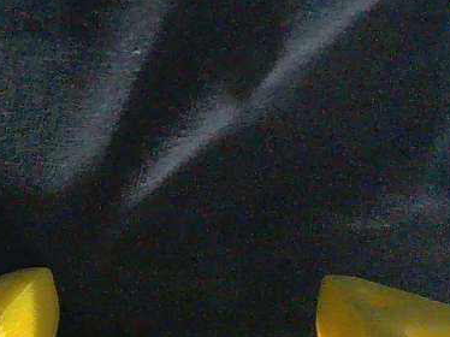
(1) how much further does the gripper need to advance to be level with the black fabric at pixel 200,78
In cm, please.
Solution: 3.0 centimeters
(2) Is the gripper lined up with the black fabric at pixel 200,78 to within 1.8 centimeters?
Solution: no
